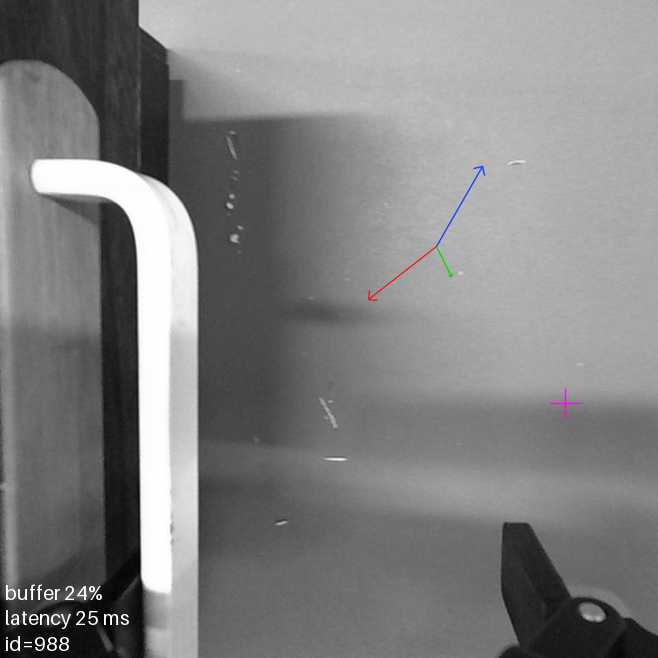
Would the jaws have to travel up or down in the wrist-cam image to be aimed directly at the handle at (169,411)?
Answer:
Up
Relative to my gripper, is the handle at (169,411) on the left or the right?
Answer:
Left
